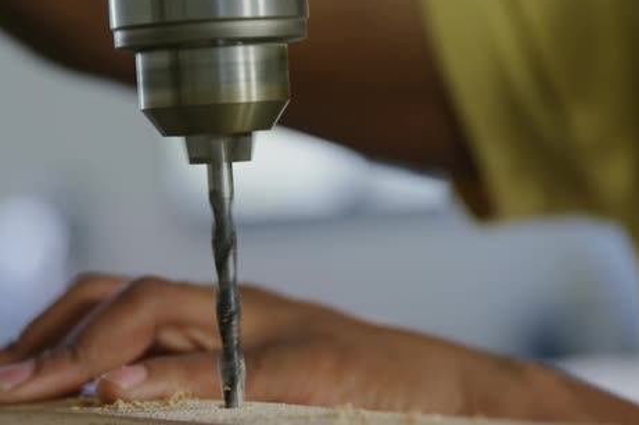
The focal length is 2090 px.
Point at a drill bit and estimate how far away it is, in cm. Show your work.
Location: (225, 273)
Opposite edges: (219, 137), (233, 406)
Span in pixels = sqrt((233 - 219)^2 + (406 - 137)^2) = 269 px
Real span: about 8.0 cm
Depth = focal length * real span / span in pixels = 2090 * 8.0 / 269 = 62.2 cm
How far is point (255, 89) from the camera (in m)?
0.578
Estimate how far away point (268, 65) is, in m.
0.580
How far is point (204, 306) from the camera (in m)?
0.753
